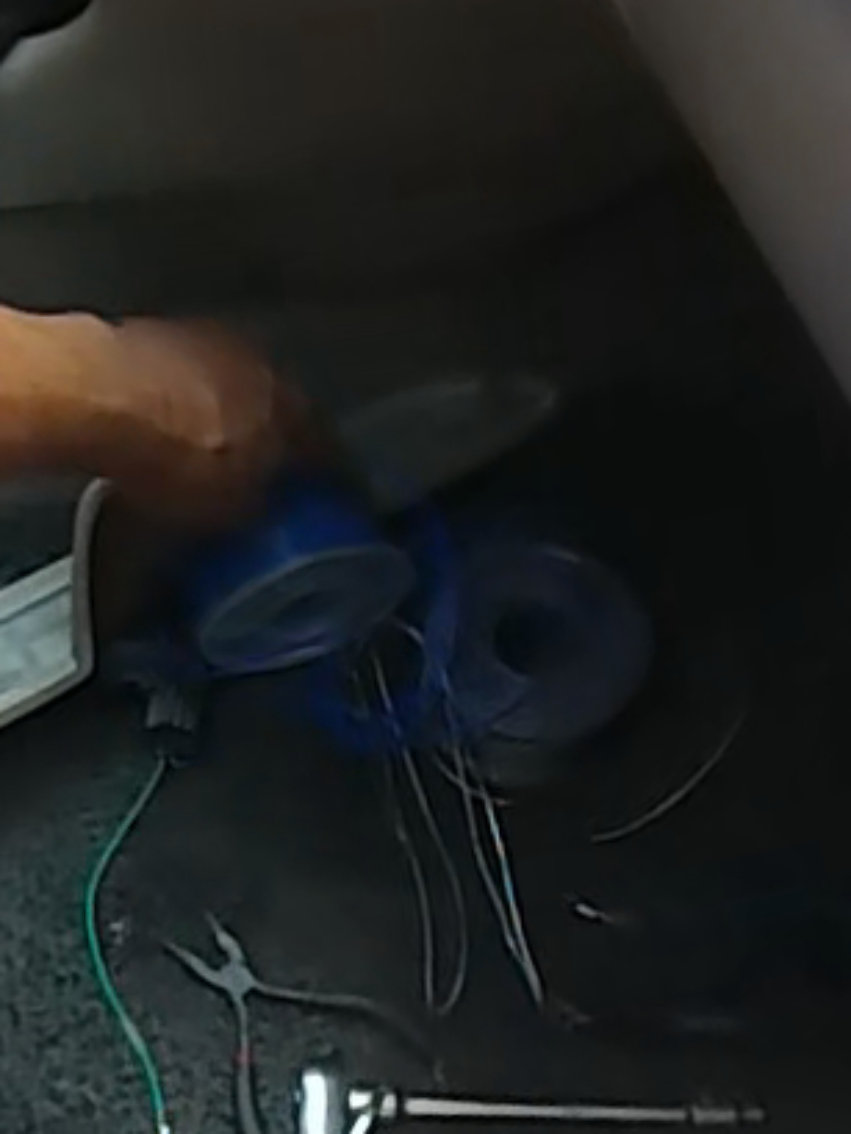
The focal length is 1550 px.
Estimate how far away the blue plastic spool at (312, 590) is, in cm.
68.1
